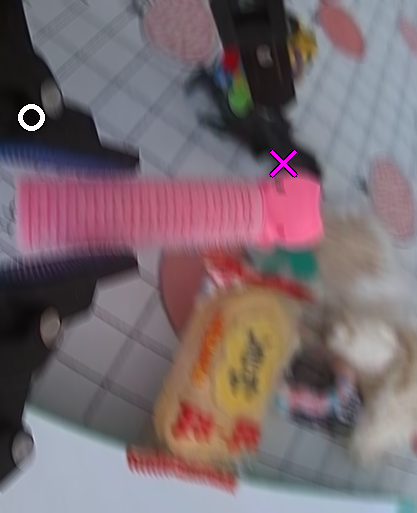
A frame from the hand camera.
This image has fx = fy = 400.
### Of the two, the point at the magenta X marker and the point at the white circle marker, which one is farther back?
The point at the magenta X marker is further.

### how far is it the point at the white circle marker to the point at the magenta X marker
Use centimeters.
Looks like 18cm.

